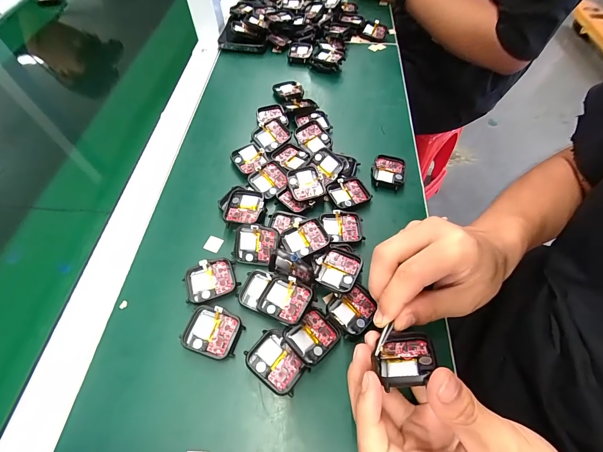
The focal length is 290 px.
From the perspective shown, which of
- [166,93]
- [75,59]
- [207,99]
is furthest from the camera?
[75,59]

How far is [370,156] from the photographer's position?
355mm

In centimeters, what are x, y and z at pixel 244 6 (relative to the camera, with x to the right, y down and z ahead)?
(-10.3, -39.5, 52.8)

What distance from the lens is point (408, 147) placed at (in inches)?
14.36

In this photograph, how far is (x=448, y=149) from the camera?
1.079 metres

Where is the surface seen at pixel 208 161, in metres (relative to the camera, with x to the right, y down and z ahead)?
(-0.115, -0.080, 0.363)

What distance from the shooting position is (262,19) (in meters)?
0.483

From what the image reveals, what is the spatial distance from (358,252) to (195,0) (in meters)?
0.454

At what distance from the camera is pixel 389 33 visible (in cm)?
52.3

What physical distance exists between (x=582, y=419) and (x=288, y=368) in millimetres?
305

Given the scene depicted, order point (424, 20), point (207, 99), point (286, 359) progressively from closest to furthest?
point (286, 359) < point (207, 99) < point (424, 20)

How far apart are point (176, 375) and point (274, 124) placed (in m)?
0.289

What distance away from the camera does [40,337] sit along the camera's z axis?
0.262 meters

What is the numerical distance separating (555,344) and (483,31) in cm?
54.1

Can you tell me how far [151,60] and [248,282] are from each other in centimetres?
57.9

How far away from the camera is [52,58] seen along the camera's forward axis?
977 mm

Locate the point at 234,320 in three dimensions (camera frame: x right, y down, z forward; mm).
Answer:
(-58, 81, 252)

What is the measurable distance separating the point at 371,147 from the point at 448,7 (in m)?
0.420

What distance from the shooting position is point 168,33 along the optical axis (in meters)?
0.539

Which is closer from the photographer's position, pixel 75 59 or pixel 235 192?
pixel 235 192

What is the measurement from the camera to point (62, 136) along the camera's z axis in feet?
2.365

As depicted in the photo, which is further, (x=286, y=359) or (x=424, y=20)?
(x=424, y=20)
